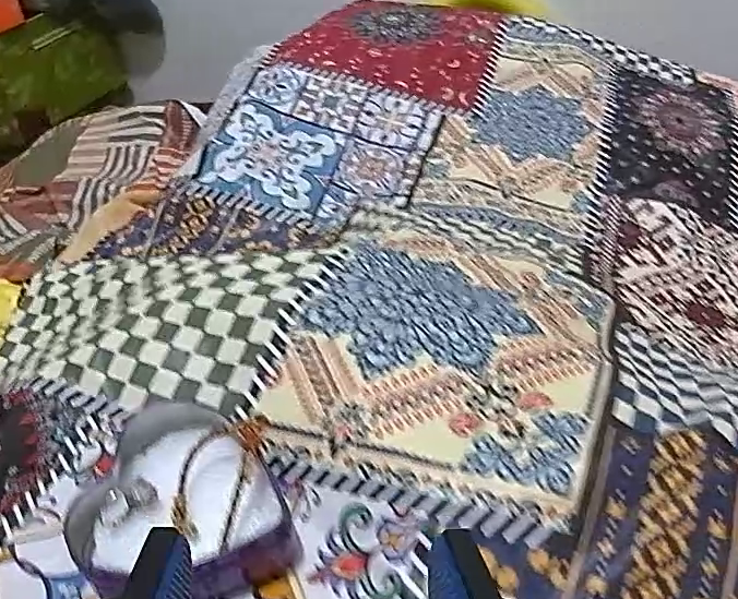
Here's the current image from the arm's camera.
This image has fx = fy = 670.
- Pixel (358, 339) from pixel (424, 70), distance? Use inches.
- 18.4 inches.
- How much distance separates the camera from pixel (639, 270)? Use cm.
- 54.7 centimeters.
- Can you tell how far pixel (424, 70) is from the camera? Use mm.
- 726 millimeters.
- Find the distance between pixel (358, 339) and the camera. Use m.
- 0.356 meters.
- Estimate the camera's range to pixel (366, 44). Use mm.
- 741 millimeters.
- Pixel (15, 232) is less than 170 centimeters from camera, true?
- Yes.
